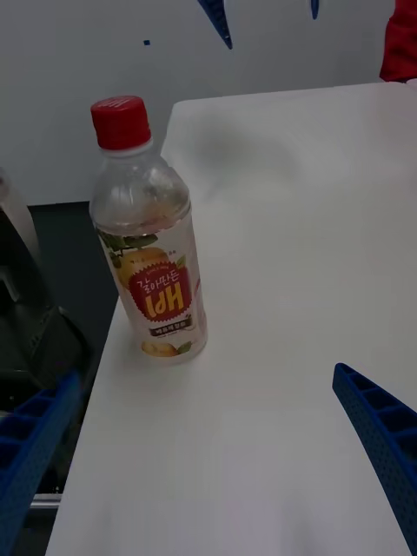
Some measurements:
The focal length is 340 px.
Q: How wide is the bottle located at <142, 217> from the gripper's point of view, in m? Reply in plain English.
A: 0.060 m wide.
